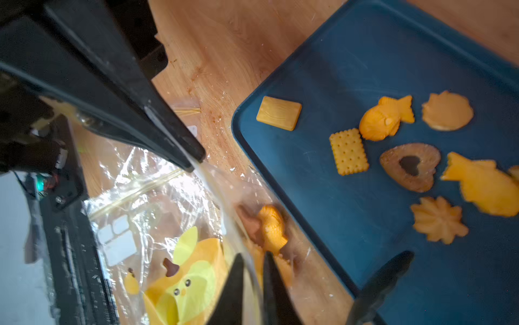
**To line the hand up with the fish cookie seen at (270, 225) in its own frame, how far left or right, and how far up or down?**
Right: 2.0 cm, then down: 8.3 cm.

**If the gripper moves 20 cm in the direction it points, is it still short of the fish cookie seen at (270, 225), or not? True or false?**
False.

